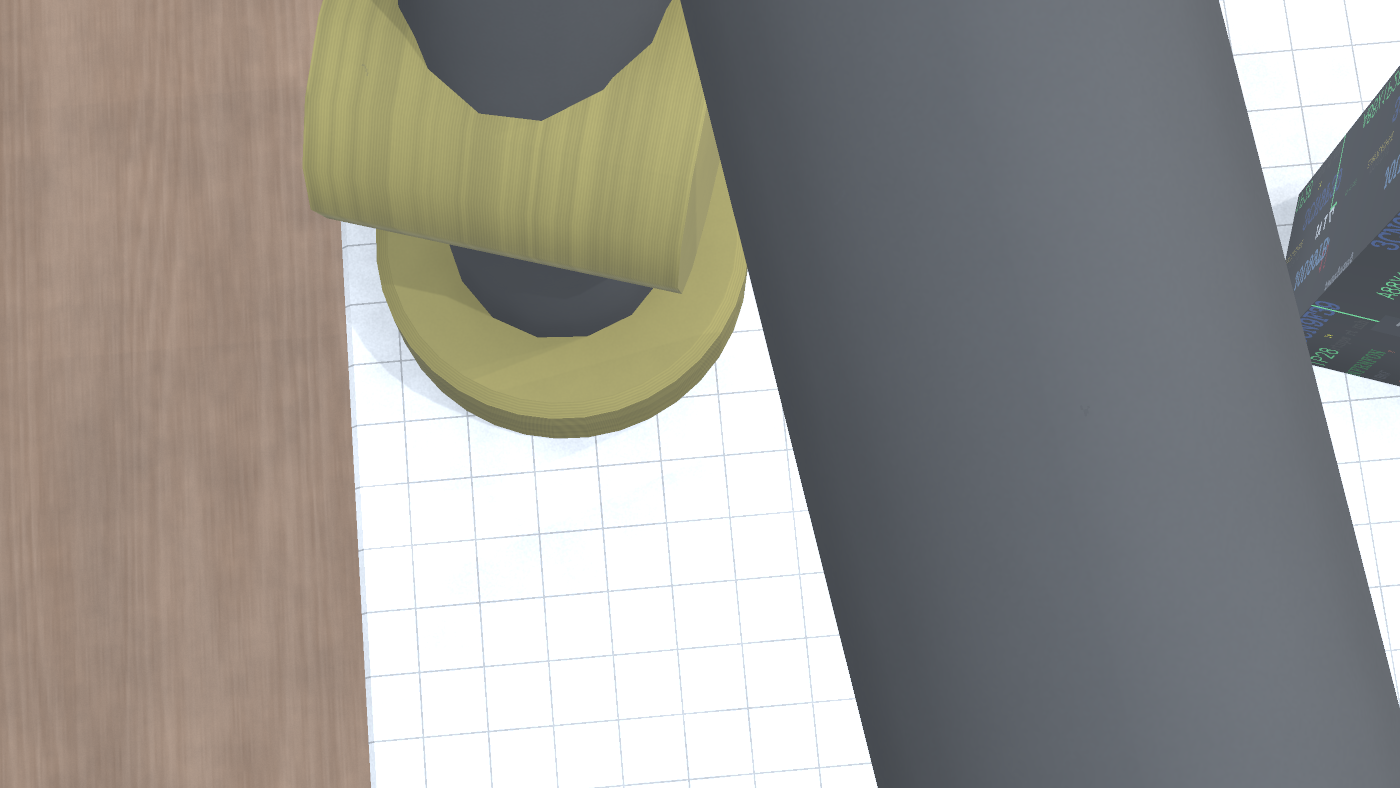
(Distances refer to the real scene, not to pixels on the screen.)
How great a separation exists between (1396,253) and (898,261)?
383 mm

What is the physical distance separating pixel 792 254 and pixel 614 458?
1.437 ft

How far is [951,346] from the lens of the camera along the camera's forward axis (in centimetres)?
26.7

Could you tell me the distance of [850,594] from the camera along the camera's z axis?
0.938ft

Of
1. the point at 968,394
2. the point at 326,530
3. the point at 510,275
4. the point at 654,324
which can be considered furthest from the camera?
the point at 326,530

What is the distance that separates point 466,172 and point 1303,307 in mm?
274

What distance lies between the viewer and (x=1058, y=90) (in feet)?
0.868

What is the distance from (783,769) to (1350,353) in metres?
0.217

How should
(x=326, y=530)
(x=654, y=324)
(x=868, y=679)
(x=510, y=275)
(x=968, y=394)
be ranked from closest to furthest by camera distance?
(x=968, y=394)
(x=868, y=679)
(x=510, y=275)
(x=654, y=324)
(x=326, y=530)

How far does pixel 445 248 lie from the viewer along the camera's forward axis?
2.277ft

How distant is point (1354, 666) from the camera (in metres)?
0.274

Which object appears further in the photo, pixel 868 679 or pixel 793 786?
pixel 793 786

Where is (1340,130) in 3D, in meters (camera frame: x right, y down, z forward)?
(0.210, -0.086, 0.741)

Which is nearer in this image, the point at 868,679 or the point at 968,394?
the point at 968,394

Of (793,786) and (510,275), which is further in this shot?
(793,786)

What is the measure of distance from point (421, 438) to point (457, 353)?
0.138ft

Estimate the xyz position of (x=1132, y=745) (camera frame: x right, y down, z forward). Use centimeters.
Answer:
(5.0, 4.1, 26.2)

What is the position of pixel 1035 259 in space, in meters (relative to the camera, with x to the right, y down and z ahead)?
(0.039, -0.016, 0.263)

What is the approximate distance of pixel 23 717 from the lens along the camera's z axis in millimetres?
1579

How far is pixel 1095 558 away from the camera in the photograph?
26.3 centimetres

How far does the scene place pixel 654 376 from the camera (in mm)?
684

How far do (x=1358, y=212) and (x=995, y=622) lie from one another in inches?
15.93

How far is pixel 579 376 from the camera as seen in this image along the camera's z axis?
0.684 m
